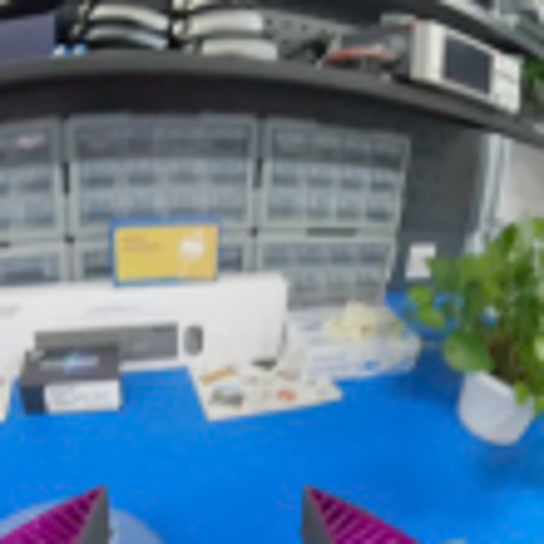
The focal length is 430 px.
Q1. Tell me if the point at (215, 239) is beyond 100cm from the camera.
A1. no

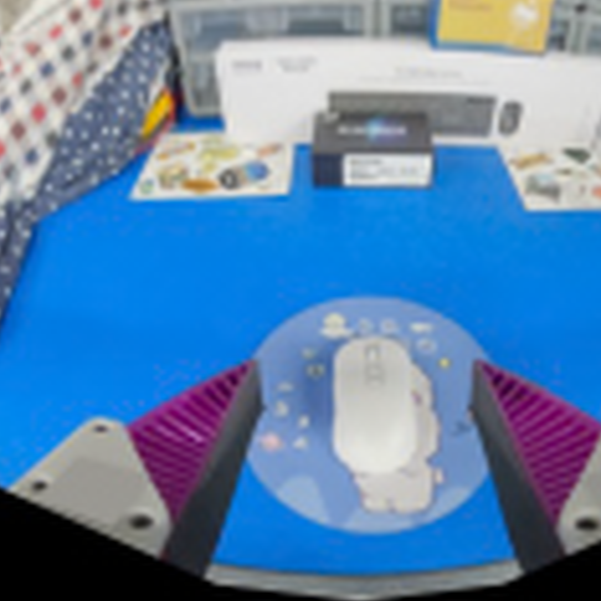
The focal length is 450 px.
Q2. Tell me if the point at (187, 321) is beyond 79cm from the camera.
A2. no

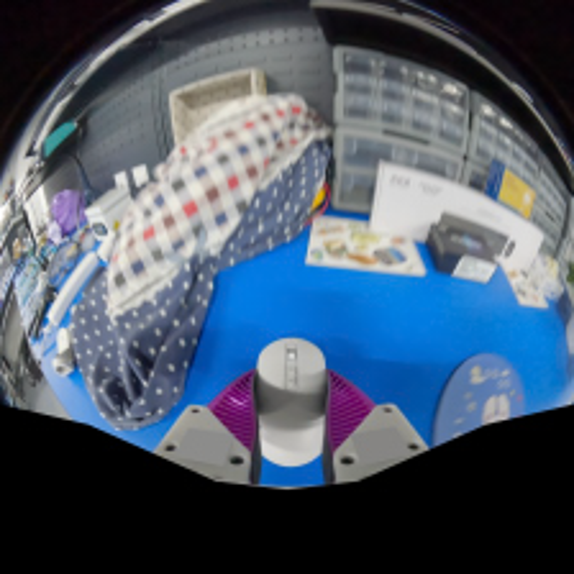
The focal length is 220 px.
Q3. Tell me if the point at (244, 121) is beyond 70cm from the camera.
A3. no

